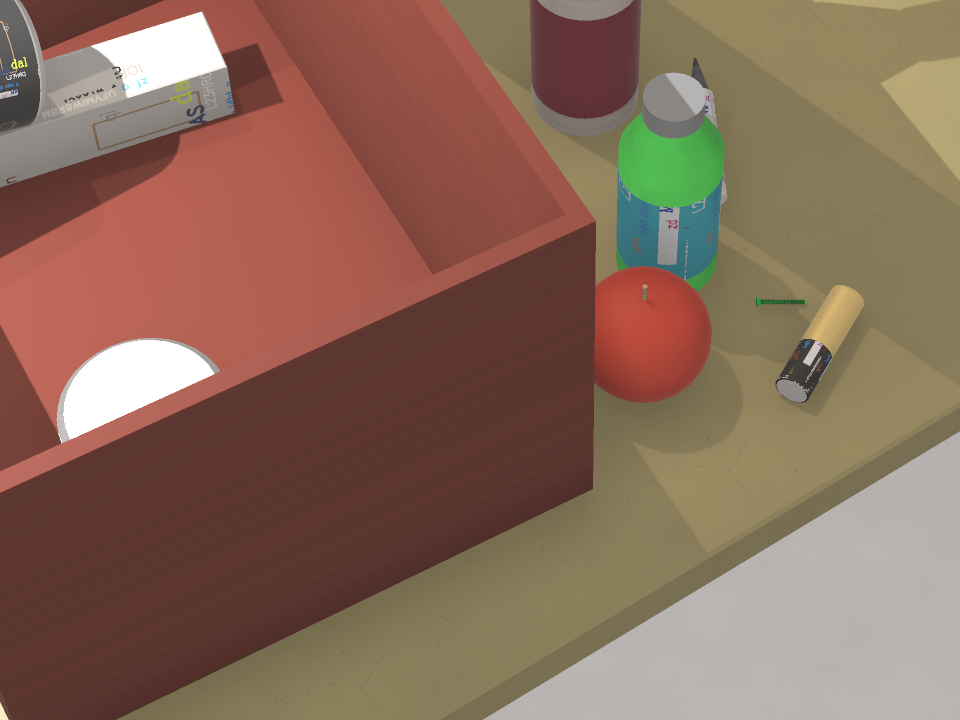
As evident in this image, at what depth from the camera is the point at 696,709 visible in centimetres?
211.1

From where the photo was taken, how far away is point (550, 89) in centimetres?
140.6

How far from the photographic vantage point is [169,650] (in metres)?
1.220

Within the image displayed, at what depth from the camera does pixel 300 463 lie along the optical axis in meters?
1.153

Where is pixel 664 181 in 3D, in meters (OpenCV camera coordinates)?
(0.089, -0.086, 1.289)

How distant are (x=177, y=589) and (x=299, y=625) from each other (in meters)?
0.098

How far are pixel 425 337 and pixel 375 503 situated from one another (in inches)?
4.57

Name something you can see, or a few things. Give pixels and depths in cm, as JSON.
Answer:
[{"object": "bolt", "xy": [779, 301], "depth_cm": 136.1}, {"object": "bottle", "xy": [670, 183], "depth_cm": 128.9}]

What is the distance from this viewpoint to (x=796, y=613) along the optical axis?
7.071ft

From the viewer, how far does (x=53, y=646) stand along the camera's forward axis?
116.7cm

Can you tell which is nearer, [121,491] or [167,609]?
[121,491]

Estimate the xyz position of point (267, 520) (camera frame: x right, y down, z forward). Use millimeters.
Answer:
(-94, 71, 1176)

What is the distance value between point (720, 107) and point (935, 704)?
2.685 feet

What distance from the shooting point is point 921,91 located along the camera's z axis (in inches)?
56.62

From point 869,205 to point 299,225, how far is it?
299 mm

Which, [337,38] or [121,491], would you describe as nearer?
[121,491]

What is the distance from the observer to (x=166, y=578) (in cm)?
117.1
